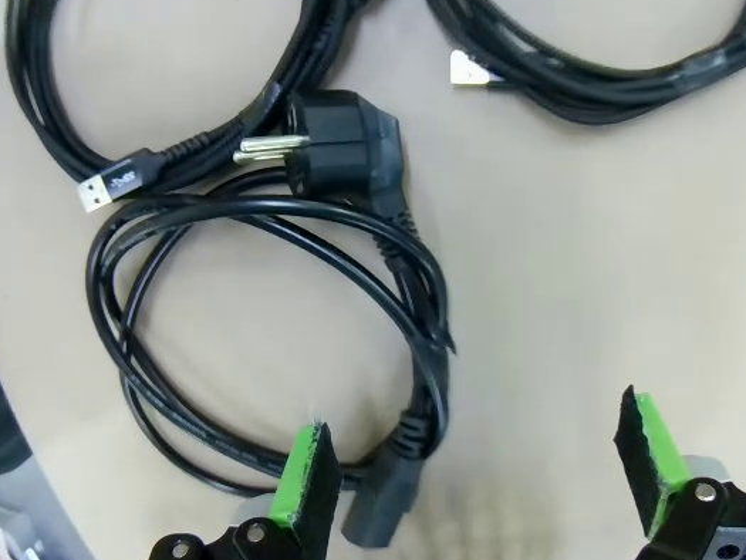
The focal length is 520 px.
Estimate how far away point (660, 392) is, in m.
0.204
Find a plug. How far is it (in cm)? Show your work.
Location: (338, 148)
Opposite edges: (316, 198), (345, 91)
Apparent size = √((345 − 316)² + (198 − 91)²) = 111 px
Actual size ≈ 3.6 cm
Depth = focal length × actual size ÷ apparent size = 520 × 3.6 ÷ 111 = 16.9 cm
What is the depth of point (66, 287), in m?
0.218
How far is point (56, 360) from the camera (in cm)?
23.3
